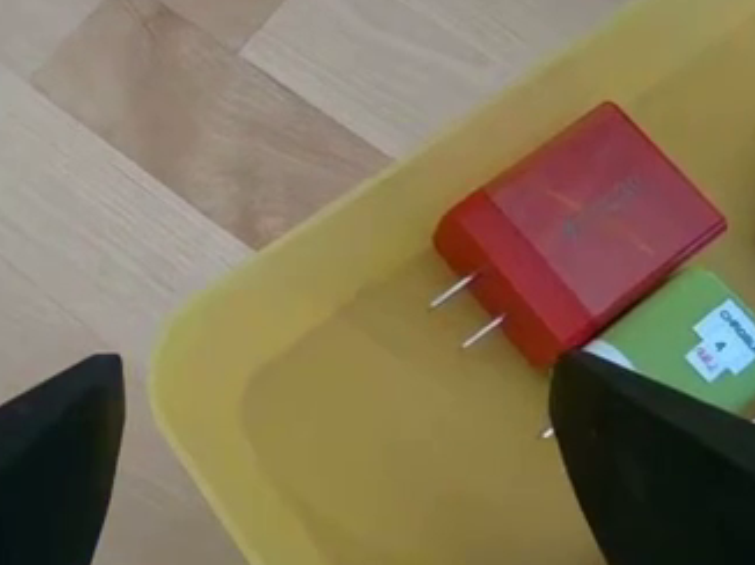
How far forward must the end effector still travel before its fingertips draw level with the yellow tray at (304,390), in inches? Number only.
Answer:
3.3
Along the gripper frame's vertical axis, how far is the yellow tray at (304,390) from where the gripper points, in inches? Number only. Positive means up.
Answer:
-1.9
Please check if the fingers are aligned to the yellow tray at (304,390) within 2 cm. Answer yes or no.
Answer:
no
